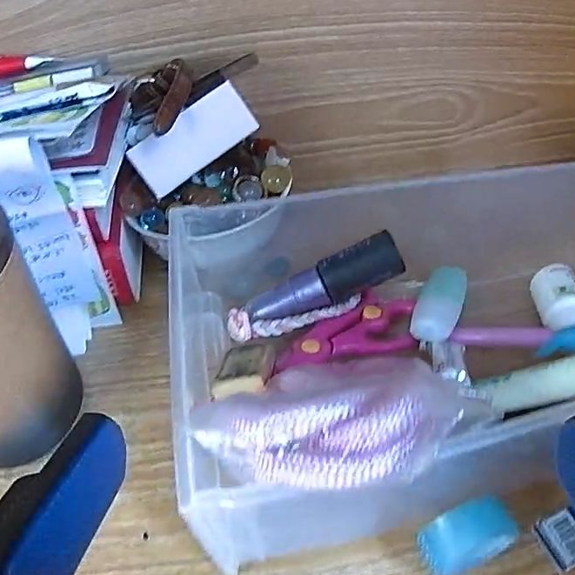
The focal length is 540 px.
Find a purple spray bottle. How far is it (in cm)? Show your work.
Position in the image: (330, 272)
Endpoints: (252, 321), (397, 249)
Span in pixels = √((397 - 252)² + (321 - 249)²) = 162 px
Physical span ≈ 8.7 cm
Depth = focal length · physical span / span in pixels = 540 · 8.7 / 162 = 29.0 cm
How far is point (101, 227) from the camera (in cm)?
26.8
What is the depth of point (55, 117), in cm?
21.4
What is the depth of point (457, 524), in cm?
18.1
